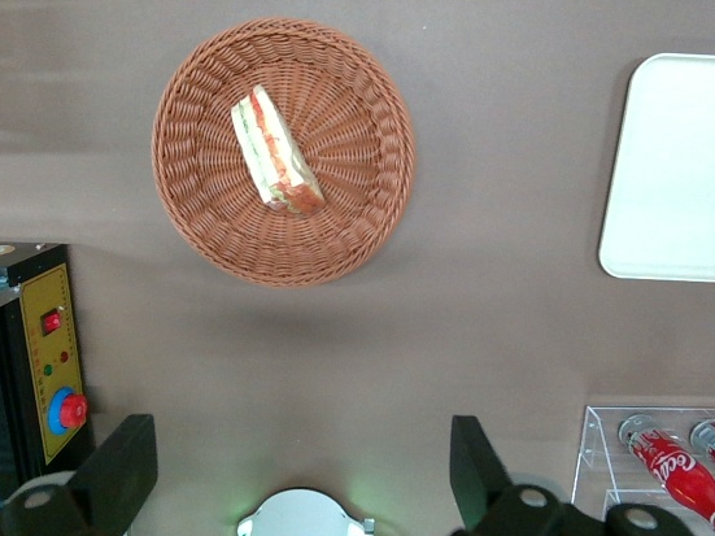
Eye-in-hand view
Prompt: Depth estimate for the spot at pixel (240, 452), please.
a) 154.3 cm
b) 72.5 cm
Response: b

Prompt: Could you check if the spot at pixel (256, 335) is closer to the camera than 40 cm?
a) No
b) Yes
Response: a

Prompt: Please tell me whether the spot at pixel (701, 449) or the spot at pixel (641, 16) is farther from the camera.
a) the spot at pixel (701, 449)
b) the spot at pixel (641, 16)
Response: a

Prompt: Work out whether the spot at pixel (114, 510) or the spot at pixel (79, 116) is the more distant one.
a) the spot at pixel (79, 116)
b) the spot at pixel (114, 510)
Response: a

Prompt: From the camera, how far is the spot at pixel (26, 255)?
a) 57.2 cm
b) 35.7 cm
Response: a

Prompt: So how far is the spot at pixel (79, 116) from the spot at pixel (26, 255)?
a) 17.7 cm
b) 30.4 cm
Response: a

